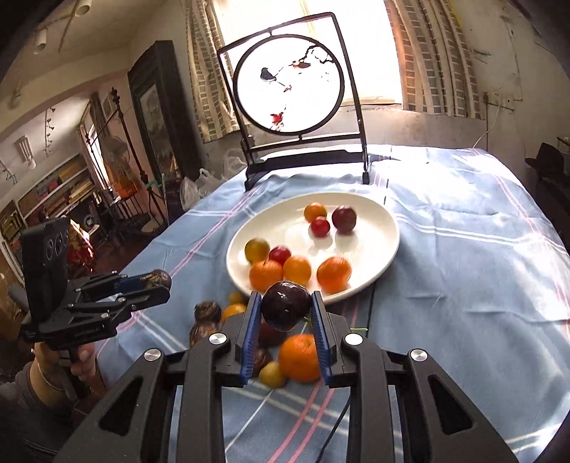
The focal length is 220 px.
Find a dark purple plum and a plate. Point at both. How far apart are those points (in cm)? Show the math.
Dark purple plum: pixel (285, 306), depth ≈ 11.7 cm
Plate: pixel (377, 220), depth ≈ 32.1 cm
Offset in the image plane ≈ 15.8 cm
Depth offset = 32.1 - 11.7 = 20.4 cm
Distance = √(offset in the image plane² + depth offset²) = √(15.8² + 20.4²) = 25.8 cm
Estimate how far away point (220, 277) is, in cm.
33.1
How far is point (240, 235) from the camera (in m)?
0.369
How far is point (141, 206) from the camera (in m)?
2.372
